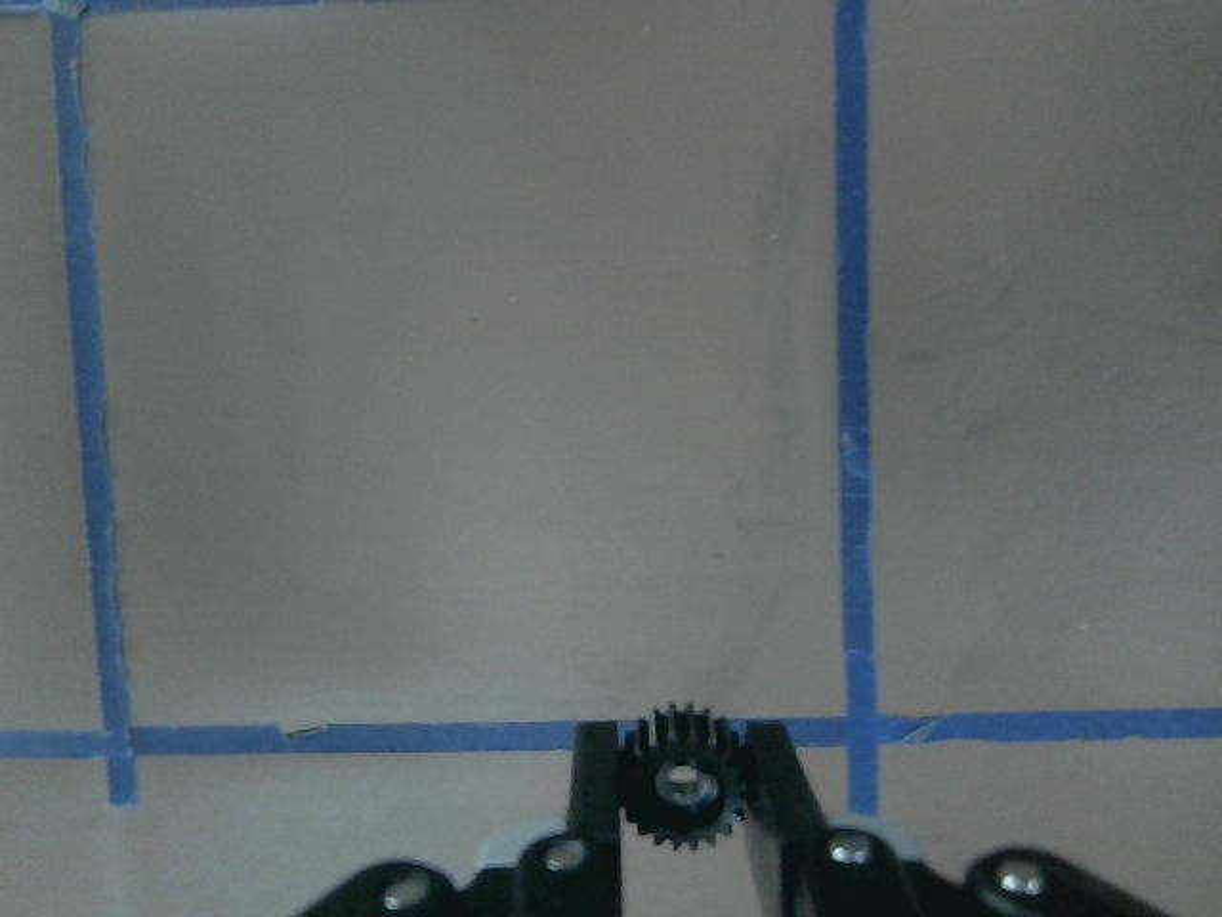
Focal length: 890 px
Q1. The small black toothed bearing gear — how wide is it in reality, in cm? Format: JSON
A1. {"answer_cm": 1.9}

Q2. Depth of the small black toothed bearing gear from the viewer, in cm? Format: JSON
A2. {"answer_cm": 14.2}

